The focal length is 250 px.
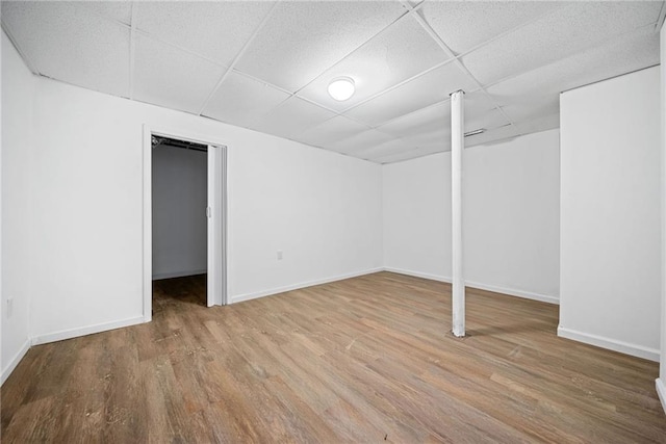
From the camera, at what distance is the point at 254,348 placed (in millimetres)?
2088

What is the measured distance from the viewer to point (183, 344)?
7.02 feet

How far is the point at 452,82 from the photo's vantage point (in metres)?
2.21

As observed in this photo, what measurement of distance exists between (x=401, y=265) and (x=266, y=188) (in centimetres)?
304

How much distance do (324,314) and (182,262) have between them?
3568 mm

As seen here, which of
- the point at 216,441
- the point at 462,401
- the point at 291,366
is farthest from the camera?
the point at 291,366

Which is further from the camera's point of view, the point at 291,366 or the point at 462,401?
the point at 291,366

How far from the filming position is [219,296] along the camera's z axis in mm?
3188

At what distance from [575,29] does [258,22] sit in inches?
78.6

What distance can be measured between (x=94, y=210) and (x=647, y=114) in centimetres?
474

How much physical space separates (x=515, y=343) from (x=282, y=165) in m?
3.38

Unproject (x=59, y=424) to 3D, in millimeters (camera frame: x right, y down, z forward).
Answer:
(-1399, 1040, 1287)

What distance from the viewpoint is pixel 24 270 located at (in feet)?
6.36

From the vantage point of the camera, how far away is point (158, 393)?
1538 millimetres

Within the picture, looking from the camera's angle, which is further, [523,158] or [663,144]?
[523,158]

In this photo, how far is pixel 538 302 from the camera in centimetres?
331

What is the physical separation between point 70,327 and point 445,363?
10.4ft

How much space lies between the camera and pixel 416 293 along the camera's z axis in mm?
3648

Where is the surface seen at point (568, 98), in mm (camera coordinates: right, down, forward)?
(2151, -1130, 2293)

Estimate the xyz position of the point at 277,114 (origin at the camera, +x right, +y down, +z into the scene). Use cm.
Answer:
(-65, -125, 293)

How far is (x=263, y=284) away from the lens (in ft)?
11.6

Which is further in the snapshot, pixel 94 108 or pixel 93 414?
pixel 94 108

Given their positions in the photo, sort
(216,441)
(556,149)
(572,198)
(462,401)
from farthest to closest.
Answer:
(556,149)
(572,198)
(462,401)
(216,441)
